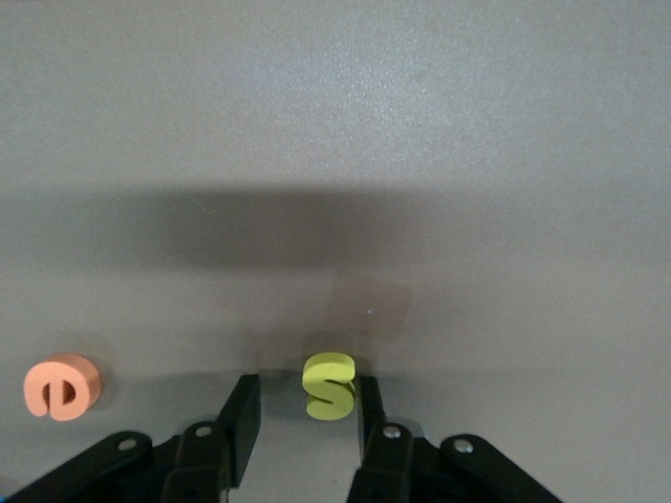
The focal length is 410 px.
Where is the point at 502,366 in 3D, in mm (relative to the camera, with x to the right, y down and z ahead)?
(65, 45, 159)

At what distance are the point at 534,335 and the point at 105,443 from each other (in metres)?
0.148

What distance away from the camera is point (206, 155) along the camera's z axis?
143 millimetres

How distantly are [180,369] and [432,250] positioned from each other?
109 mm

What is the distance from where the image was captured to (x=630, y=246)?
0.148 metres

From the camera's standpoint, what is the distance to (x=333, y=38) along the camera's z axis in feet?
0.441

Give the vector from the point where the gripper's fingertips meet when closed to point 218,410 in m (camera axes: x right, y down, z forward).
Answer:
(-0.038, 0.004, 0.001)

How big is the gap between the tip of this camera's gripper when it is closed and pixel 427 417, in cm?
4.8

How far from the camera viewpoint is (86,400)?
154mm

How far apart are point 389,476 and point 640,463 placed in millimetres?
142

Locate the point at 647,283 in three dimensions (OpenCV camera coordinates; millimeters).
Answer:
(116, 11, 151)

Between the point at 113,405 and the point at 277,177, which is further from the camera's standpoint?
the point at 113,405

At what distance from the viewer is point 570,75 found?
0.136 m

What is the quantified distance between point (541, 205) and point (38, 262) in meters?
0.188

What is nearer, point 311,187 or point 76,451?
point 311,187

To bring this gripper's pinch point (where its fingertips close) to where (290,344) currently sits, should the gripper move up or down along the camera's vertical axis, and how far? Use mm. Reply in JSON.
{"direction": "up", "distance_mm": 24}

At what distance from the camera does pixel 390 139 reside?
0.463ft

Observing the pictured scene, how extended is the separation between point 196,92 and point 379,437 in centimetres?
12.5

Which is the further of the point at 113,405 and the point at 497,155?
the point at 113,405

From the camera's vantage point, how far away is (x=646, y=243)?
148 mm

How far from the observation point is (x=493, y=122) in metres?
0.140

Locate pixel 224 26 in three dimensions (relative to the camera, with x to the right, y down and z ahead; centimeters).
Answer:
(-3.8, -7.5, 13.4)

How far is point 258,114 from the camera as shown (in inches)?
5.51

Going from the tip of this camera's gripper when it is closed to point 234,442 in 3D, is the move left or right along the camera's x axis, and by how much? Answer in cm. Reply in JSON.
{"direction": "left", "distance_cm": 2.1}

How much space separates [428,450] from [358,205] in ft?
0.269
